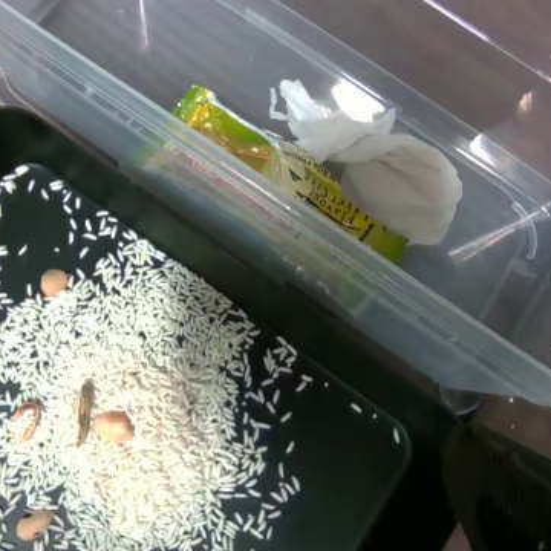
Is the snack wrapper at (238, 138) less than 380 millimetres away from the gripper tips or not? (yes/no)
Yes.
